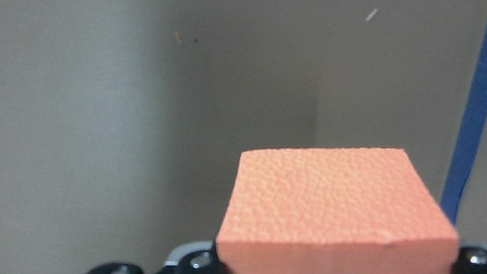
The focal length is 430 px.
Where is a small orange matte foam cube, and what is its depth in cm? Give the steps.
Location: (337, 245)
Edge pixels: (217, 242), (458, 242)
Apparent span = 458 − 217 = 241 px
Actual span ≈ 5.8 cm
Distance from the camera = focal length × actual span / apparent span = 430 × 5.8 / 241 = 10.3 cm
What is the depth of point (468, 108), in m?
0.178
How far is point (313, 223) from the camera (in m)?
0.109
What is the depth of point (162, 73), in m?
0.182
